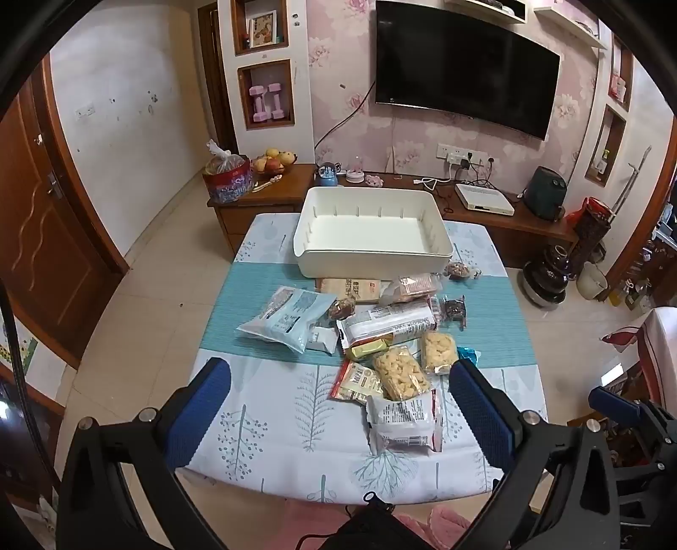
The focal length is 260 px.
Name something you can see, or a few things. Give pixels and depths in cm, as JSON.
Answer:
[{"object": "white packet", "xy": [402, 421], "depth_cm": 31.4}, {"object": "table", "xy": [275, 414], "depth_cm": 36.9}, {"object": "low wooden TV cabinet", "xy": [529, 220], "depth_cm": 122.4}, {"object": "long white pack", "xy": [389, 319], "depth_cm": 42.8}, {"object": "pale blue bag", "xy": [287, 317], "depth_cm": 42.7}, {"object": "empty white bin", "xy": [372, 228], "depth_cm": 64.7}]

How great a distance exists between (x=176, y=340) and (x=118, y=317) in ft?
1.943

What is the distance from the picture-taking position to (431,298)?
0.499 meters

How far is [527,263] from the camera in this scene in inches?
53.55

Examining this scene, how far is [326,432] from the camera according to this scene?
1.150 feet

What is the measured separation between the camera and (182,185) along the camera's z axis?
2.144 metres

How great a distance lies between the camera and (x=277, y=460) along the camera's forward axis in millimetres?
321

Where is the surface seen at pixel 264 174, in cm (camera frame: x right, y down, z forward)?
(-36.7, -57.3, 120.1)

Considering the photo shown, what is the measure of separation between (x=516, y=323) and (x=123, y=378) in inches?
66.53

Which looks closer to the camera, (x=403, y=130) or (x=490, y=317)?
(x=490, y=317)

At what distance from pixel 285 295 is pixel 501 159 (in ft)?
5.289

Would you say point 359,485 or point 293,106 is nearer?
point 359,485

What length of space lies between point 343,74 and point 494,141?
0.962m

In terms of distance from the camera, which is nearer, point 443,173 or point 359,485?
point 359,485

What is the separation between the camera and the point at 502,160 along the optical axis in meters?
1.270

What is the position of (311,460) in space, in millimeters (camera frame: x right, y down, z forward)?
(-37, 256, 321)

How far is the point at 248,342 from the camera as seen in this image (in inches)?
17.90

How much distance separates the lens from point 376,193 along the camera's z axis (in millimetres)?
626
